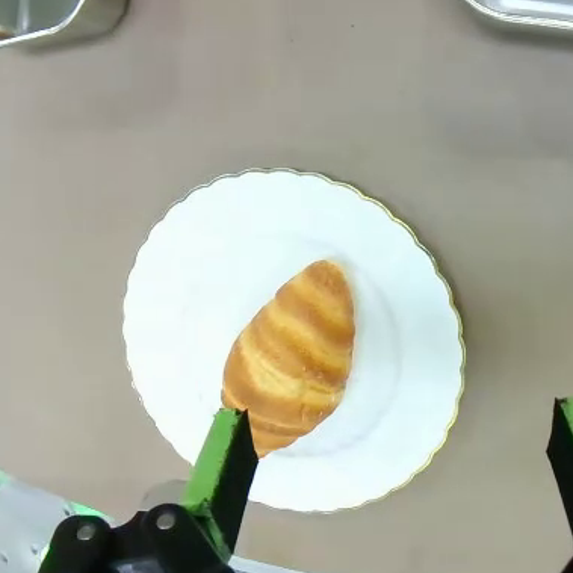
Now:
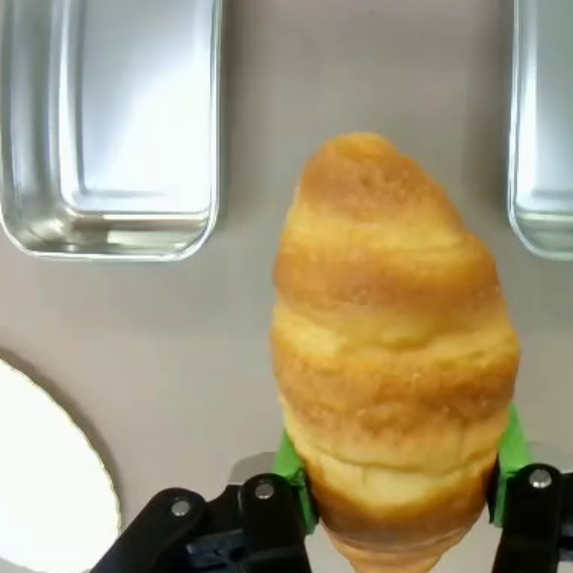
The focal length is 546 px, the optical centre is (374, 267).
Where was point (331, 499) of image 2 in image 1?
on the gripper
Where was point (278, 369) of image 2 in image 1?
moved
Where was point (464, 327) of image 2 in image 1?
moved
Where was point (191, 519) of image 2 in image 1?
on the gripper
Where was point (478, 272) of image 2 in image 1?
moved
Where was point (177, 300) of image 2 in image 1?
out of view
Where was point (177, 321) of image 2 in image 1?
out of view
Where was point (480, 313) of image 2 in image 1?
moved
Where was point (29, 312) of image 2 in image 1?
[399, 132]
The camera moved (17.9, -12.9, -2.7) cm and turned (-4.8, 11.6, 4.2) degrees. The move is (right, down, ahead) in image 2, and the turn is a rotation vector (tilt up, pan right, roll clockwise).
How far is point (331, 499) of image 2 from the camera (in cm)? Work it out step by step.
In image 1: it moves with the camera, so can't triangulate
Depth by eye: about 10.9 cm
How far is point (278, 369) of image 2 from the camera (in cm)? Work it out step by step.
In image 1: it moved, so can't triangulate
Depth by eye: about 11.2 cm
